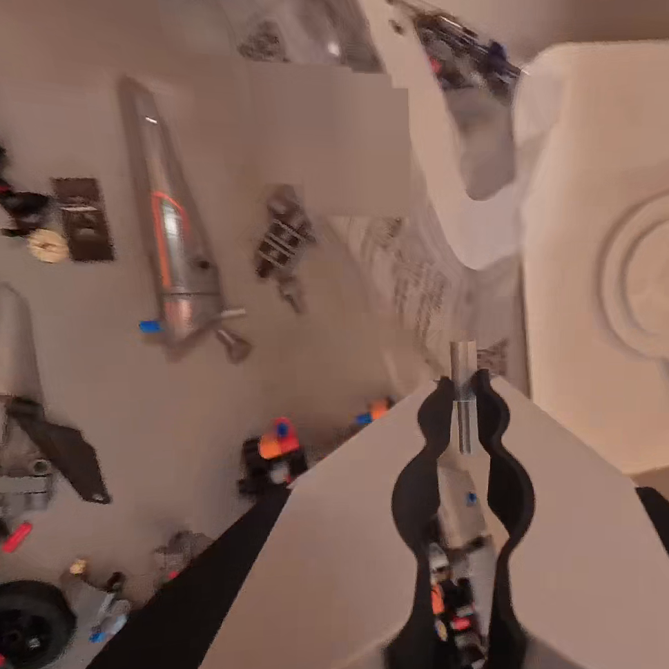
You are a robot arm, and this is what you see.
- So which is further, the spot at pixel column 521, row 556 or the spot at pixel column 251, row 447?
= spot at pixel column 251, row 447
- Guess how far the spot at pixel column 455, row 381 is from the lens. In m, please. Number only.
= 0.136
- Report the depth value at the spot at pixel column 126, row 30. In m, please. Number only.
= 0.273
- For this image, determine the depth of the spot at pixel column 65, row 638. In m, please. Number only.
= 0.279
